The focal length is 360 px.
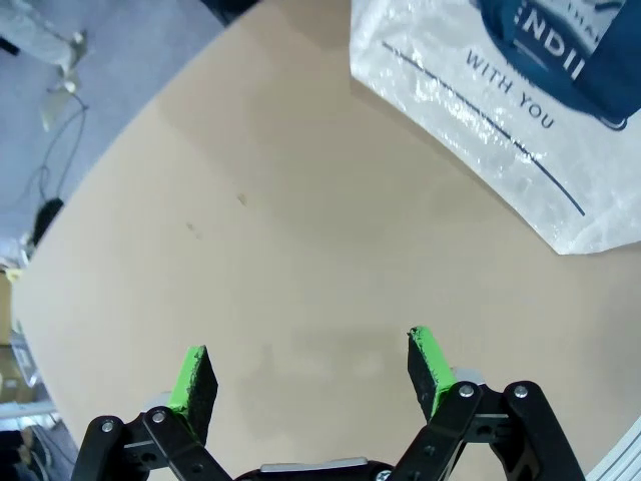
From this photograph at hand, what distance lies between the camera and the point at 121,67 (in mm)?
1512

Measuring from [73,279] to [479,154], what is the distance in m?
0.452

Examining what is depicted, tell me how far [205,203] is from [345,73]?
0.184 meters

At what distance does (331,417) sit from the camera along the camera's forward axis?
27.7 cm

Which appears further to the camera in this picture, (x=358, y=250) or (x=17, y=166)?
(x=17, y=166)

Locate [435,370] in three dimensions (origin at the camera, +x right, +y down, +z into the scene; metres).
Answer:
(0.038, 0.041, 0.110)

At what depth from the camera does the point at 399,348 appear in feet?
0.898

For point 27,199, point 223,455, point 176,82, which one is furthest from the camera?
point 27,199

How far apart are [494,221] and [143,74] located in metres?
1.736

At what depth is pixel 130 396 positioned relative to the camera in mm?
324

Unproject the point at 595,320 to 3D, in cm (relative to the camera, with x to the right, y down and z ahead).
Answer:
(23.0, 6.3, 23.6)

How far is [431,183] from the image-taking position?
288 millimetres

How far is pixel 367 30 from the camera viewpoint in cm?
26.1

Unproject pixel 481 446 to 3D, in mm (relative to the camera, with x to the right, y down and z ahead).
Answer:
(131, 164, 243)

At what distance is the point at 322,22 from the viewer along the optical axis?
340mm

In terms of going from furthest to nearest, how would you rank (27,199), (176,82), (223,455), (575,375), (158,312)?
(27,199) → (176,82) → (158,312) → (223,455) → (575,375)

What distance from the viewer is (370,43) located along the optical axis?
26.9 cm

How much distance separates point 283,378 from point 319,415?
0.044 m

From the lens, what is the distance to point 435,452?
2.93 inches

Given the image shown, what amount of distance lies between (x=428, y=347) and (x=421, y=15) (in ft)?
0.736

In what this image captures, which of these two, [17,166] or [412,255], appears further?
[17,166]

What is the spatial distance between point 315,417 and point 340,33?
0.368 metres

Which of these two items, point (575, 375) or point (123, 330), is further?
point (123, 330)
